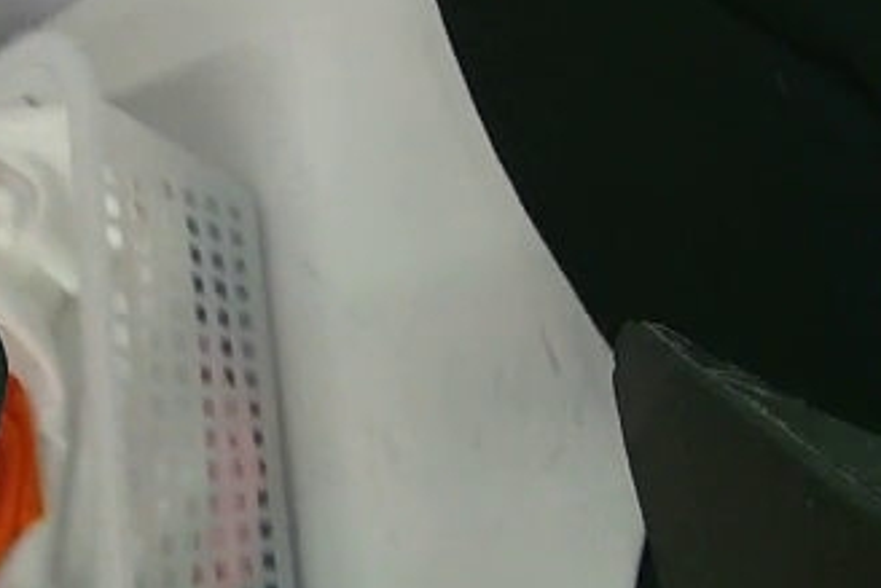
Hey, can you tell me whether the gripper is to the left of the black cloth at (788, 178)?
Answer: Yes
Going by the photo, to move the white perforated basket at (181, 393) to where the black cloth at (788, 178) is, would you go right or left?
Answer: Right
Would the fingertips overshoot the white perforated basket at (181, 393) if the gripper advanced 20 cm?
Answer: Yes
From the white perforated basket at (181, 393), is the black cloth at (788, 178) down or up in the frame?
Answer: Up
